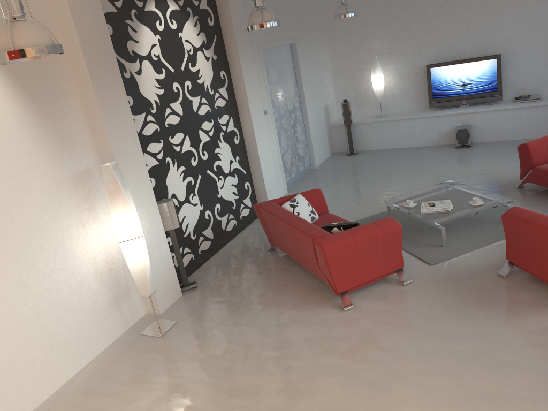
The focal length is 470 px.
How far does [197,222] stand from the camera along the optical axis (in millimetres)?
6124

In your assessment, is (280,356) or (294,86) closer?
(280,356)

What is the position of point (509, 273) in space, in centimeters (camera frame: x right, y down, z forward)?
(233, 67, 468)

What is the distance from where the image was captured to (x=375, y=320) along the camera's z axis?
435 cm

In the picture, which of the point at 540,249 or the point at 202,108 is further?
the point at 202,108

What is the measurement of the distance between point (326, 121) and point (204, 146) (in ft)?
15.2

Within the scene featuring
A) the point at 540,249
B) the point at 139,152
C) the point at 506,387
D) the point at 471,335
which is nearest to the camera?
the point at 506,387

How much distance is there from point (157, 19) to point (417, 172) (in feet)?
16.3

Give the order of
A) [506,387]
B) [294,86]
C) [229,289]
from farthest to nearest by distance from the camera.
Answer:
[294,86]
[229,289]
[506,387]

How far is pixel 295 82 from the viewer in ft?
29.9

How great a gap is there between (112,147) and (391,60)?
7175 mm

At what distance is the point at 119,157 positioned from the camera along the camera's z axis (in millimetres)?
4679

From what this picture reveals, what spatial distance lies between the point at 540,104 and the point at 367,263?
596cm

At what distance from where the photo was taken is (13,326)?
3892 millimetres

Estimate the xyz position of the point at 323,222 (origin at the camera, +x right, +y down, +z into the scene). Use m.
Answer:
(0.60, 0.21, 5.78)

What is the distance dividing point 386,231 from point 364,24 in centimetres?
672

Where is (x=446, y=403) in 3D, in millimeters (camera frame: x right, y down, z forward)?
(1194, 1372, 3284)

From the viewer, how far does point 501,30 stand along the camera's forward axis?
8948 mm

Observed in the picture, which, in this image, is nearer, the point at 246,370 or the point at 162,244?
the point at 246,370

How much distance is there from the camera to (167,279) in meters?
5.30

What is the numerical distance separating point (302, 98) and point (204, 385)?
21.4ft

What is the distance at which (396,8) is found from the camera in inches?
377

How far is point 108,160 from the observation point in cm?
467
